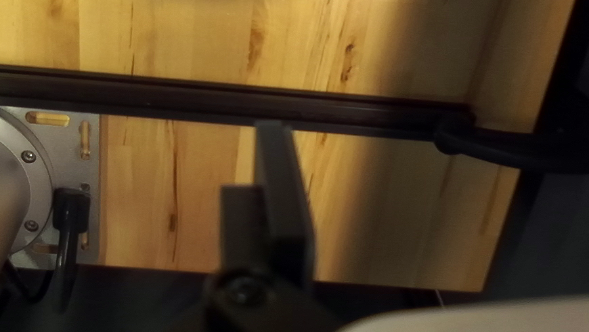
[request] Say how far the point at (46, 264) is from the point at (157, 88).
[a] 6.6 inches
[b] 18.0 inches
[c] 10.9 inches
[d] 29.7 inches
[reply] a
[request] Would you say the point at (473, 253) or the point at (256, 324) is farther from the camera?
[a] the point at (256, 324)
[b] the point at (473, 253)
[reply] b
[request] Estimate depth: the point at (321, 20).
[a] 74.9 inches
[b] 17.4 inches
[c] 36.1 inches
[reply] b
[request] How far away does the point at (215, 5) sit from the point where this was shot?
[a] 169.0 inches
[b] 78.6 inches
[c] 17.0 inches
[d] 36.6 inches
[reply] c
